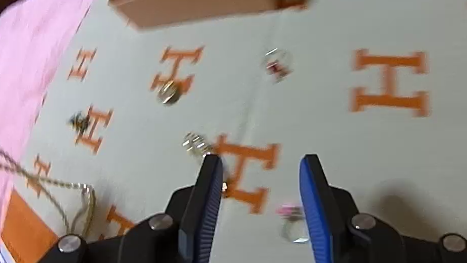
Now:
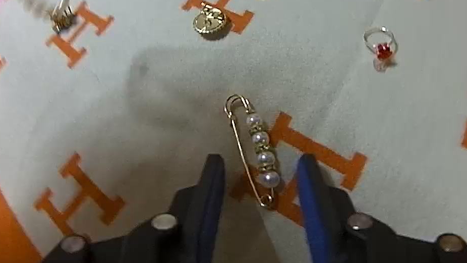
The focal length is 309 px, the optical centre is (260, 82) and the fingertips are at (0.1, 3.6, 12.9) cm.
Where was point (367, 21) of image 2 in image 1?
[265, 48]
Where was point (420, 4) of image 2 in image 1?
[305, 15]
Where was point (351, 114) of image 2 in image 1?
[263, 119]
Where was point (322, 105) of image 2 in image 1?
[243, 121]
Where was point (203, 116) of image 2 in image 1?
[176, 156]
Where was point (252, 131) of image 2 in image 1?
[206, 152]
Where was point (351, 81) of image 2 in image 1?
[259, 96]
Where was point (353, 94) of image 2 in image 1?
[262, 105]
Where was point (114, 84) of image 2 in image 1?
[123, 155]
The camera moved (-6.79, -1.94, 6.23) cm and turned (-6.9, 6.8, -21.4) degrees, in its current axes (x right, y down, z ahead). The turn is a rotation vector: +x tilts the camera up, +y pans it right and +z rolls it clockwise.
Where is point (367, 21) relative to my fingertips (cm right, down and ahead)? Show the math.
Match in image 1: (265, 48)
Lens distortion: small
With the camera's turn undone = (265, 48) rotated by (6.9, -6.8, 21.4) degrees = (248, 8)
Parallax in x = 248 - 367 = -119 px
Pixels from centre = 248 - 260 = -12 px
Depth = (focal length * move right - pixels from centre * move ahead) / parallax = (309 * (-6.79) - (-12) * 6.23) / (-119) = (-2098.11 - (-74.76)) / (-119) = -2023.35 / (-119) = 17.0 cm
Right of the camera ~ 6.3 cm
Down from the camera ~ -3.6 cm
From the fingertips = (right, down, depth) - fingertips = (6.3, -3.6, 17.0) - (0.1, 3.6, 12.9) = (6.2, -7.2, 4.1) cm
Is that point where the fingertips would close? no
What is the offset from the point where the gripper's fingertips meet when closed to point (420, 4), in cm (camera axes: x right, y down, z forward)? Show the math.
Match in image 1: (305, 15)
Lens distortion: too large to triangulate
Estimated depth ~ 16.4 cm
Right of the camera ~ 9.6 cm
Down from the camera ~ -4.7 cm
From the fingertips = (right, down, depth) - fingertips = (9.6, -4.7, 16.4) - (0.1, 3.6, 12.9) = (9.5, -8.3, 3.5) cm
Is that point where the fingertips would close? no
